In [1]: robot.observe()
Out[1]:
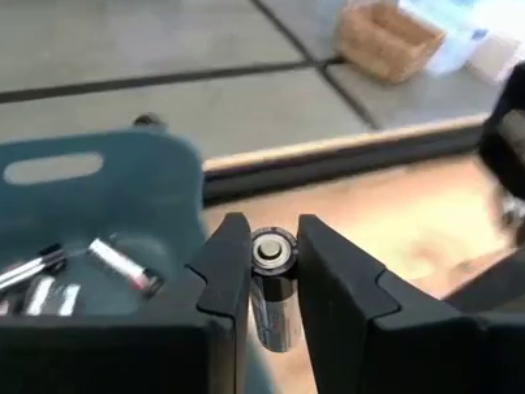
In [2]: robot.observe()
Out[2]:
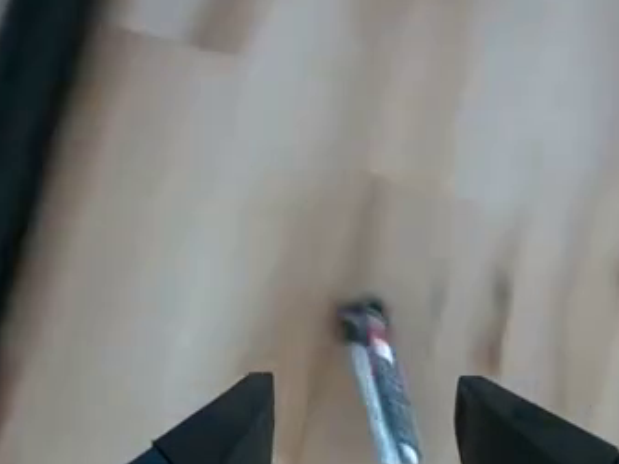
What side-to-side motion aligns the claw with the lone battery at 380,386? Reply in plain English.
Should be 1.0 centimeters right.
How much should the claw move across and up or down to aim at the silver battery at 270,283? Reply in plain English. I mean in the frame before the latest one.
I'd say 0.2 centimeters left and 0.6 centimeters down.
